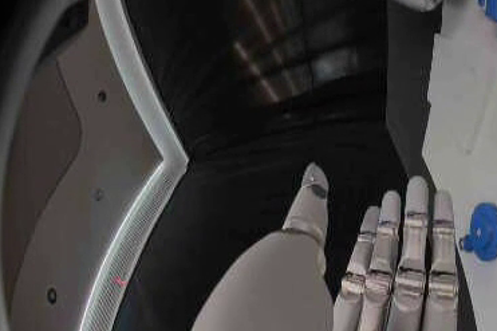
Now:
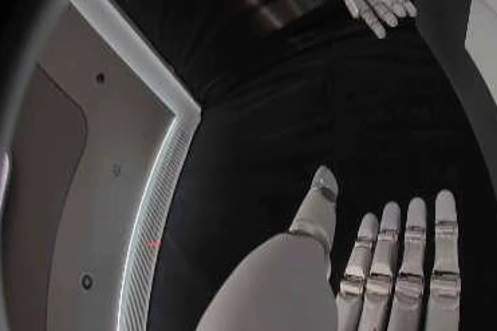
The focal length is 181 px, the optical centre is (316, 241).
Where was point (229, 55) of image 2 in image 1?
[222, 118]
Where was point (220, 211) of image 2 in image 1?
[192, 269]
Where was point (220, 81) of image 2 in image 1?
[210, 139]
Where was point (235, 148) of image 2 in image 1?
[214, 210]
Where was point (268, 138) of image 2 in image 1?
[246, 209]
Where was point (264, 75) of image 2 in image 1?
[250, 145]
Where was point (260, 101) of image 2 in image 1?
[243, 170]
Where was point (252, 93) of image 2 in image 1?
[237, 160]
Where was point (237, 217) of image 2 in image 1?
[208, 280]
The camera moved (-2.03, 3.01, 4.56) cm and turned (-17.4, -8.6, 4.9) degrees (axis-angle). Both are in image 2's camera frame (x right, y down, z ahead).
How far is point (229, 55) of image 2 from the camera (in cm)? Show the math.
Match in image 1: (222, 118)
Lens distortion: too large to triangulate
Depth by eye ≈ 96.5 cm
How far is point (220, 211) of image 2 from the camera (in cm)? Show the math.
Match in image 1: (192, 269)
Lens distortion: too large to triangulate
Depth by eye ≈ 86.2 cm
